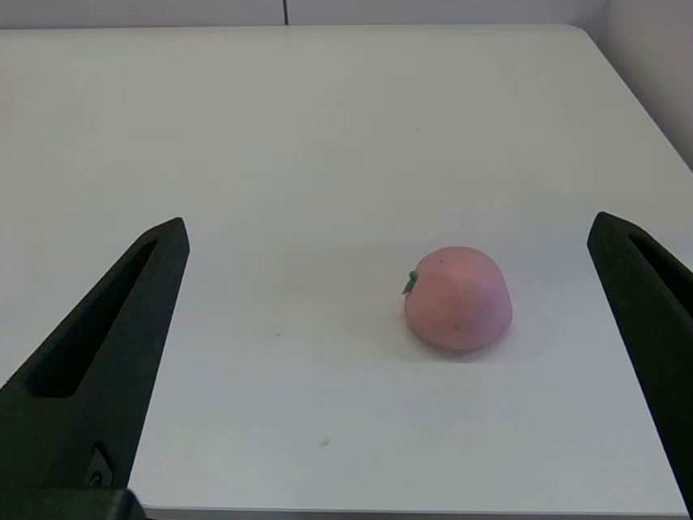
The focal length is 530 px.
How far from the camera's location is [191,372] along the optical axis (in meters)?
0.286

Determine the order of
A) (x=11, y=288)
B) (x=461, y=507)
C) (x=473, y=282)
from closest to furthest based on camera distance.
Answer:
1. (x=461, y=507)
2. (x=473, y=282)
3. (x=11, y=288)

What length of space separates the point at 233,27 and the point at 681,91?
1.649ft

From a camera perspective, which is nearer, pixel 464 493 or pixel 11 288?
pixel 464 493

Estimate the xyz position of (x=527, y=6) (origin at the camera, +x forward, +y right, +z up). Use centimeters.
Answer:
(64.0, 22.1, 30.9)

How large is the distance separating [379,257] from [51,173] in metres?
0.285

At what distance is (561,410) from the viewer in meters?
0.267

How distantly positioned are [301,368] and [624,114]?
15.58 inches

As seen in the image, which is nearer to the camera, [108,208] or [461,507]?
[461,507]

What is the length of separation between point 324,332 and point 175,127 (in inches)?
10.95

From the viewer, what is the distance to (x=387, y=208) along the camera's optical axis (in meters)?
0.389

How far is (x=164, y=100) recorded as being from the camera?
0.518 m

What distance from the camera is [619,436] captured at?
0.256 meters

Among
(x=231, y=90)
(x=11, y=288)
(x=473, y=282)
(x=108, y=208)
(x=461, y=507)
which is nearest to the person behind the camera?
(x=461, y=507)

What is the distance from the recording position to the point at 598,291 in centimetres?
32.6

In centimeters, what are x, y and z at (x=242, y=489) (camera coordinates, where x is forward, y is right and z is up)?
(24.0, -4.7, -10.4)

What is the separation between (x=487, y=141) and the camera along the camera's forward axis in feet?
1.493

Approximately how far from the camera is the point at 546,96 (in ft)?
1.684

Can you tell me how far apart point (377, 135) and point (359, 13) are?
269mm

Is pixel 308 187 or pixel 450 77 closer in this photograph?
pixel 308 187

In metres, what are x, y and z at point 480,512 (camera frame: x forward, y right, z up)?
(0.231, 0.058, -0.110)

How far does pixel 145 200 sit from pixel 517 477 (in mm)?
315

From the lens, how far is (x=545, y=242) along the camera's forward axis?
36.0cm
